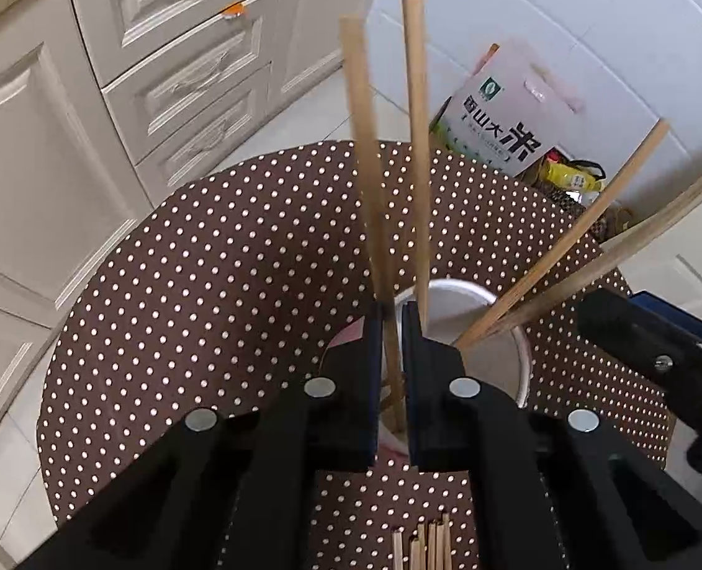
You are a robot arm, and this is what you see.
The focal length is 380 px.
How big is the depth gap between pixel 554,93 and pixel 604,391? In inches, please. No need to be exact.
14
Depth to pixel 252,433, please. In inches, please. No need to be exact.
3
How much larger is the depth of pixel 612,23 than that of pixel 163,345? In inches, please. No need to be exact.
12
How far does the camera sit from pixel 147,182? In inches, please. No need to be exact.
28
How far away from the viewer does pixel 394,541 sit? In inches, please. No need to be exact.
9
